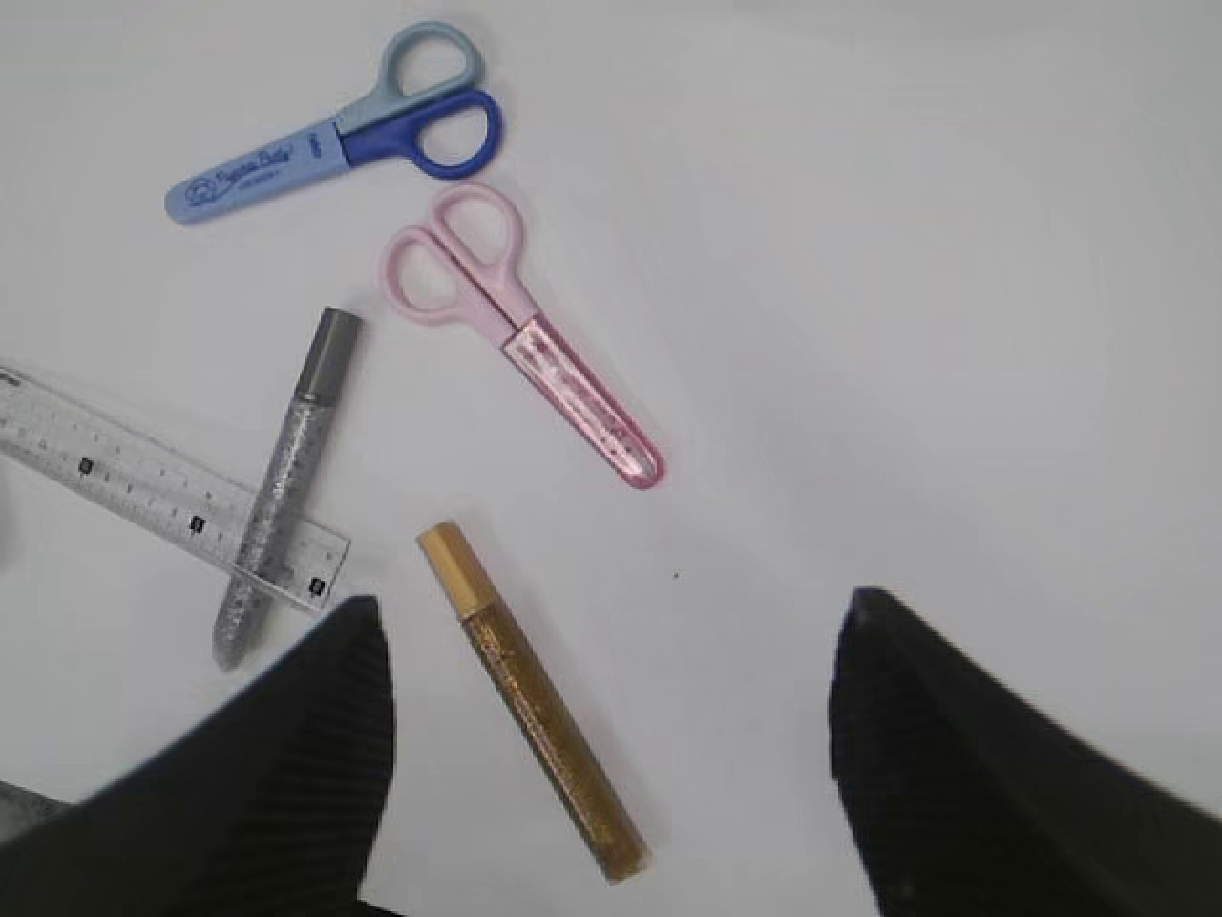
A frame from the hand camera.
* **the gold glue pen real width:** 17mm
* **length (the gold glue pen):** 127mm
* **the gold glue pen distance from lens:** 307mm
